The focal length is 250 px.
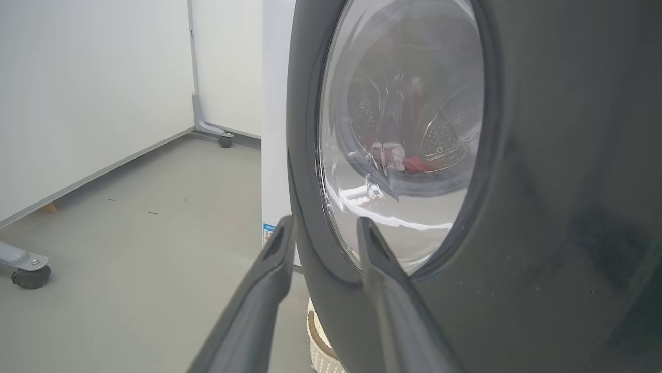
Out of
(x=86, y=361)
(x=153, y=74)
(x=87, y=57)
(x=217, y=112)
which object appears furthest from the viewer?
(x=217, y=112)

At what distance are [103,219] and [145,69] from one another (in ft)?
1.689

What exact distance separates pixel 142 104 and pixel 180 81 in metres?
0.213

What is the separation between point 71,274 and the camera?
531mm

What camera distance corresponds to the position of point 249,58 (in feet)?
3.139

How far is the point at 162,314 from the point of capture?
500 millimetres

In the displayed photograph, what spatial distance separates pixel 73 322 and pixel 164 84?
32.47 inches

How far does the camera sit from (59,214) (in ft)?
2.206

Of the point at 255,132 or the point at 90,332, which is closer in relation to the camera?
the point at 90,332

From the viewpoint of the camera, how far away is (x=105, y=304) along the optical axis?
1.618 feet

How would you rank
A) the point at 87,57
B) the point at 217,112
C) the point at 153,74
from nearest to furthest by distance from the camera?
1. the point at 87,57
2. the point at 153,74
3. the point at 217,112

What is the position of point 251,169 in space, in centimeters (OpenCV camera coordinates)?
(-34.0, -13.6, 105.6)

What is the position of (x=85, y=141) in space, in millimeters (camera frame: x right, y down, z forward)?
(-701, -173, 677)

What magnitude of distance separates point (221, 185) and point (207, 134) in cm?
42.0

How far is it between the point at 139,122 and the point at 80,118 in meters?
0.203

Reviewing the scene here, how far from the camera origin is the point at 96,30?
62.1cm

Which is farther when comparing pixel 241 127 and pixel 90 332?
pixel 241 127

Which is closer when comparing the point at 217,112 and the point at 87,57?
the point at 87,57

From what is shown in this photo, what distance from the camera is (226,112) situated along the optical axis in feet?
3.618

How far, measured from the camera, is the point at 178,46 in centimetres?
92.3

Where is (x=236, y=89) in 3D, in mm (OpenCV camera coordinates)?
(-399, -472, 1037)

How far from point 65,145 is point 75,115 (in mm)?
86

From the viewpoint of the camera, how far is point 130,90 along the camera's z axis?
0.776 m
